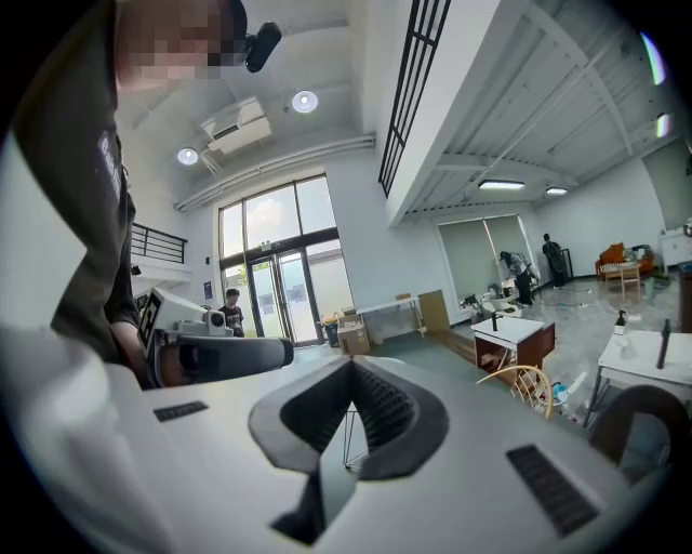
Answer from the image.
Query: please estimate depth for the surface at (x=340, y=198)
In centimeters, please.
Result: Estimated at 362.0 cm.
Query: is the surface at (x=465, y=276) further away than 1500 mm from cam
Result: yes
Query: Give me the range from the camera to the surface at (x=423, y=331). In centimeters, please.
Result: Close to 310.8 cm.
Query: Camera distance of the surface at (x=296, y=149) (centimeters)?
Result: The depth is 341.8 cm.
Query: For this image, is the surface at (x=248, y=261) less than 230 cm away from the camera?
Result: no
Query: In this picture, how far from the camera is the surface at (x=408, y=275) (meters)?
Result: 3.402 m or so.
